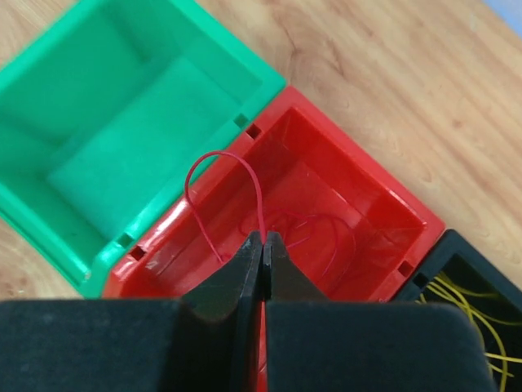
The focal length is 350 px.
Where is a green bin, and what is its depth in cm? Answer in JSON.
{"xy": [132, 91], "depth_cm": 26.8}
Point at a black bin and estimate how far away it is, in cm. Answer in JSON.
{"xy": [454, 269], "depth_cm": 21.2}
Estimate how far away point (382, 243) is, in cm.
23.8
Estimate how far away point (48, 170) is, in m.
0.258
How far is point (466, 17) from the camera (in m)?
0.297
